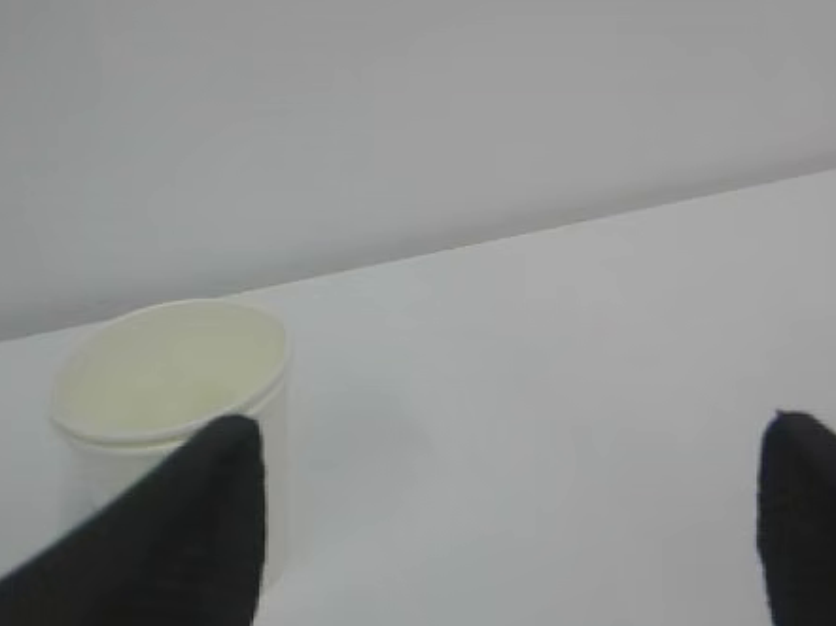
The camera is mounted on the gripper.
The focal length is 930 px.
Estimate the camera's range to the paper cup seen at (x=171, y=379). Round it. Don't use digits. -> thirty-one centimetres
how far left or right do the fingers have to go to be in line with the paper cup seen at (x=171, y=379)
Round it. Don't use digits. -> left eleven centimetres
